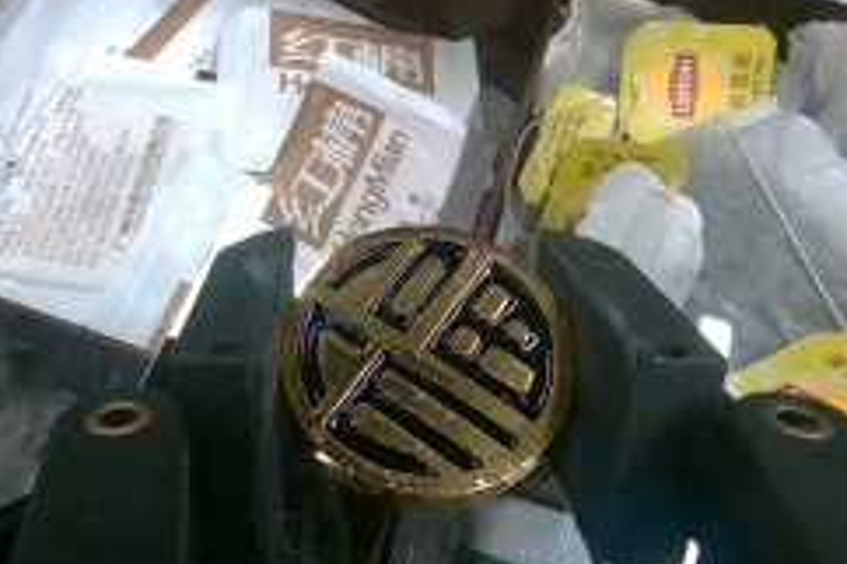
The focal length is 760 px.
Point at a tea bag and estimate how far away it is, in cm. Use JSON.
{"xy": [820, 264], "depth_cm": 13.4}
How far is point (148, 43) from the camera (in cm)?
19.1
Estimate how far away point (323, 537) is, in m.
0.116
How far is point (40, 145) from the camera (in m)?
0.171
